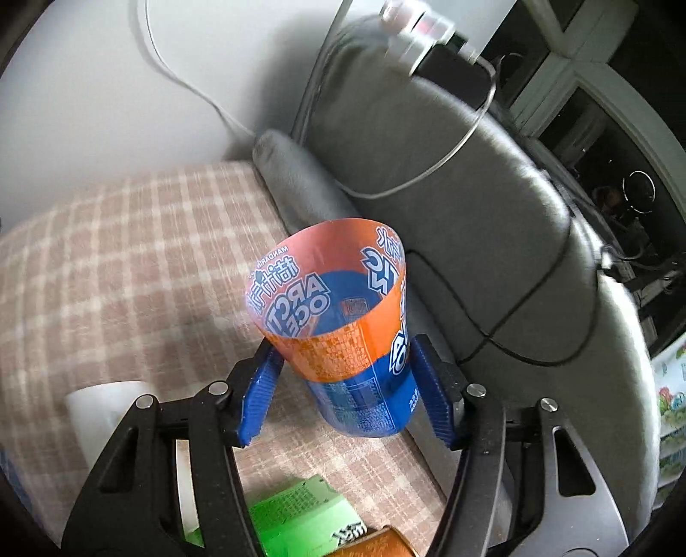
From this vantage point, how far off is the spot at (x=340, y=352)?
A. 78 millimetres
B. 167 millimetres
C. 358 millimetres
A
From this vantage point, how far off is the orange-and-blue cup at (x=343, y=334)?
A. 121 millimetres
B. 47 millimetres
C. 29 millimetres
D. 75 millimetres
D
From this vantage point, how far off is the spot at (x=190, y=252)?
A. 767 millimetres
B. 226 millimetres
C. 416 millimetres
B
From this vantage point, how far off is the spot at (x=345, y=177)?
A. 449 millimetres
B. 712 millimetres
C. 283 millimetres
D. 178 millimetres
C
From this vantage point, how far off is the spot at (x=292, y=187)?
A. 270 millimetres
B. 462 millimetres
A
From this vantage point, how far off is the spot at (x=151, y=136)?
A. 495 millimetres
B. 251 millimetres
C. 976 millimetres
B
